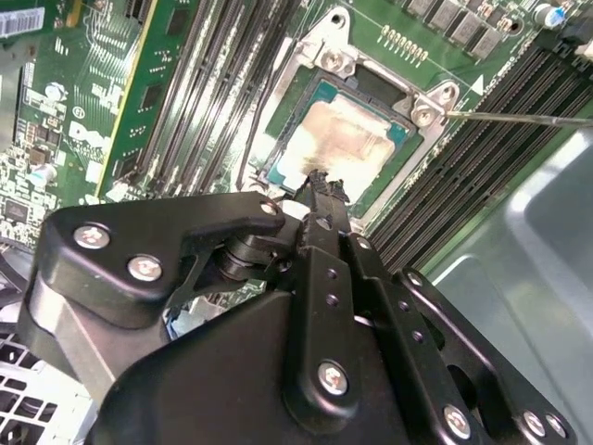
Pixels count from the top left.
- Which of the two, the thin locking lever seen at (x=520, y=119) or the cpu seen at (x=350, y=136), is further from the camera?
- I'd go with the cpu.
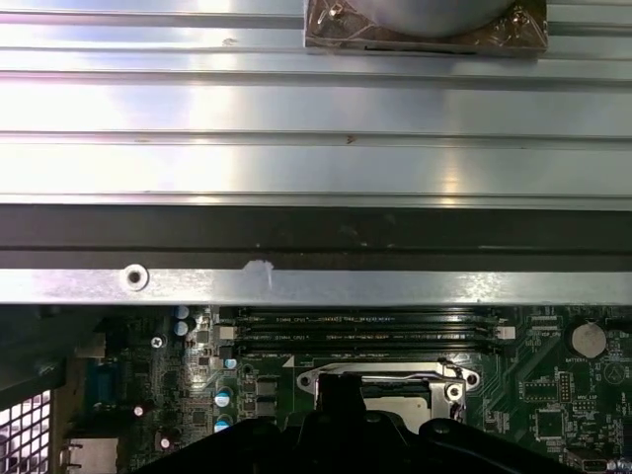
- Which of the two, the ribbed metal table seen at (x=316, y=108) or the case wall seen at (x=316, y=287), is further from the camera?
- I'd go with the ribbed metal table.
